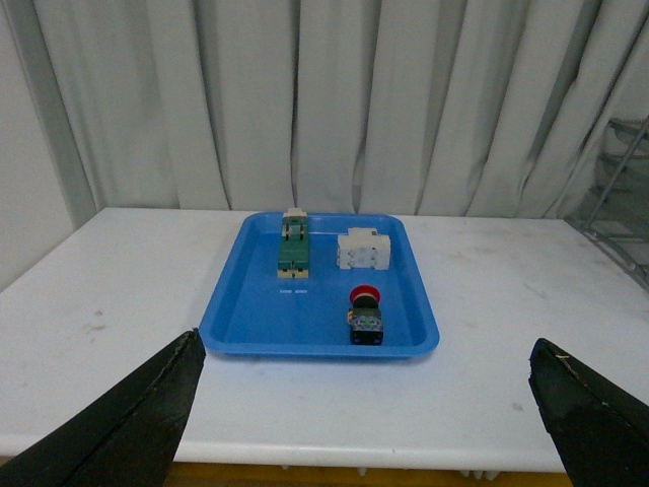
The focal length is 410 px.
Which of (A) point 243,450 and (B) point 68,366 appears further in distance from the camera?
(B) point 68,366

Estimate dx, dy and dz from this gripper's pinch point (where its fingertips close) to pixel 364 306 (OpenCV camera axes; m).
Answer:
(0.039, 0.046, 0.377)

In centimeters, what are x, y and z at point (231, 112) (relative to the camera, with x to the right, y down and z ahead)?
(-14.7, -21.8, 64.2)

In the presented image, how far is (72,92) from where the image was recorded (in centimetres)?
63.0

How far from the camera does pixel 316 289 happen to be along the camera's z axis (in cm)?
55.8

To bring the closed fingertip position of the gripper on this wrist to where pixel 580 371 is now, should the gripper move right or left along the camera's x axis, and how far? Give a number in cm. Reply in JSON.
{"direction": "right", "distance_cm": 4.5}

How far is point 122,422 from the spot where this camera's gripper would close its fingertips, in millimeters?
55

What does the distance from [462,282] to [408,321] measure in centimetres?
13.3

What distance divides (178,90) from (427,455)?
59.7 cm

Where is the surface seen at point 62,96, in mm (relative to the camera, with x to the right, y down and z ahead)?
(-415, -242, 636)

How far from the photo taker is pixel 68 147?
0.671 metres

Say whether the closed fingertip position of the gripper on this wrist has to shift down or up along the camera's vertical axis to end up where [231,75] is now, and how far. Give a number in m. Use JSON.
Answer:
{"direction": "up", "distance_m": 0.285}

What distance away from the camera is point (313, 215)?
0.691 metres

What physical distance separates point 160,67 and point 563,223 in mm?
747

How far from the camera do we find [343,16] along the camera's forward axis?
1.851ft

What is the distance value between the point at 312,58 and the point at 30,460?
62.4 cm

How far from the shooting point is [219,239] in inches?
26.44

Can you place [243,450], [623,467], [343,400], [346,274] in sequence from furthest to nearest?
[346,274] > [343,400] > [243,450] > [623,467]

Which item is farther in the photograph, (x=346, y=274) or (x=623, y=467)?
(x=346, y=274)

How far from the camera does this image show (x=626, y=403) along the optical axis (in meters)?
0.075

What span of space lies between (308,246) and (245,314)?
14.4cm

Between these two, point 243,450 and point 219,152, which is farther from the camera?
point 219,152

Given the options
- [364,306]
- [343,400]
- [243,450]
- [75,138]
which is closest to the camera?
[243,450]

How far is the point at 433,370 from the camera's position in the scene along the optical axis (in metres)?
0.439

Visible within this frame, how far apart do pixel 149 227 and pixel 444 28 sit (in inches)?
22.35

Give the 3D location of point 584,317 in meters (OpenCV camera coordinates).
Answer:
(0.341, 0.088, 0.526)

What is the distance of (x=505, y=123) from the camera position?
638 millimetres
